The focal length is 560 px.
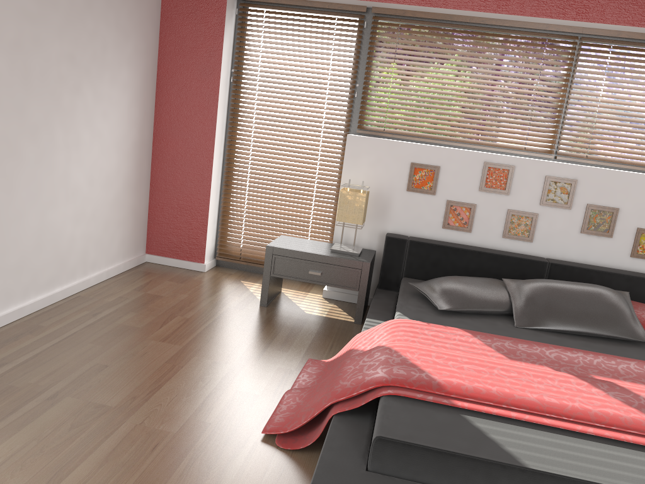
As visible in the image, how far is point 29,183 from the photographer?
9.86 ft

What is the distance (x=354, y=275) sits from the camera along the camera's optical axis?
3631mm

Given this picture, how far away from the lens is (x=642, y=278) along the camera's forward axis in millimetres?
3548

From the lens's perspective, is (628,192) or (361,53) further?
(361,53)

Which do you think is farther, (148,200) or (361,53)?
(148,200)

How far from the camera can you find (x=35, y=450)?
6.53 feet

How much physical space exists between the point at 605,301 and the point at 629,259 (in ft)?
2.66

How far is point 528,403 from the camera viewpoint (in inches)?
81.3

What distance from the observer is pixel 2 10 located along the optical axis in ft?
8.65

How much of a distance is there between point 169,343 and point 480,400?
1.71 m

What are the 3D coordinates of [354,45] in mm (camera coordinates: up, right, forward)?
(1434, 232, 4069)

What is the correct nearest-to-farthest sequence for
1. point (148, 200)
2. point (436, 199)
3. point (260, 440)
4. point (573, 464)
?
point (573, 464) < point (260, 440) < point (436, 199) < point (148, 200)

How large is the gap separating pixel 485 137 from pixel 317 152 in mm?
1238

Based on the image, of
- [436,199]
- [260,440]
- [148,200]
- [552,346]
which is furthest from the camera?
[148,200]

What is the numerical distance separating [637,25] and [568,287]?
5.83 ft

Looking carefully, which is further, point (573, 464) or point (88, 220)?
point (88, 220)

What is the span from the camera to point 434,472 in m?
1.77

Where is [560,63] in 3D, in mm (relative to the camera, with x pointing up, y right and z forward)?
(1220, 1630, 3829)

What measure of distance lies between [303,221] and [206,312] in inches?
46.8

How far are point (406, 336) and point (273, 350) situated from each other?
84 centimetres

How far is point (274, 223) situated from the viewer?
4.43m

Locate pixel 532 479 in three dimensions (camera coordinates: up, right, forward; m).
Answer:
(-0.73, 0.65, 1.72)

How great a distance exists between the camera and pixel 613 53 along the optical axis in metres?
3.75
